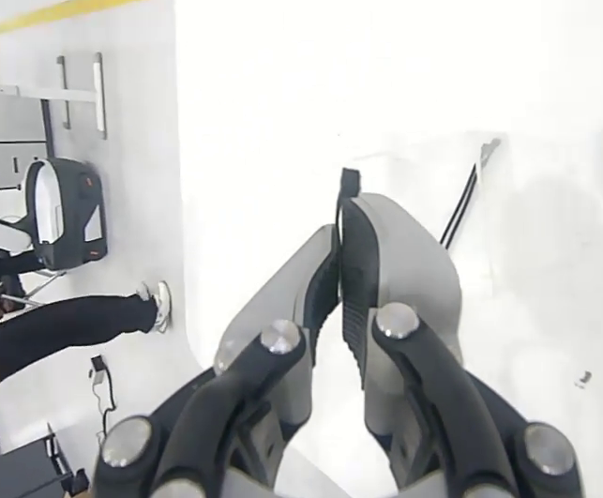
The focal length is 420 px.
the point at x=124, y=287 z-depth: 2.826 meters
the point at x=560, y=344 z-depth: 0.237 meters
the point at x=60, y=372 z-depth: 4.266 meters
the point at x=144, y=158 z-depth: 2.294 meters
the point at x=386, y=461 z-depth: 0.363 meters
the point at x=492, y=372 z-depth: 0.273 meters
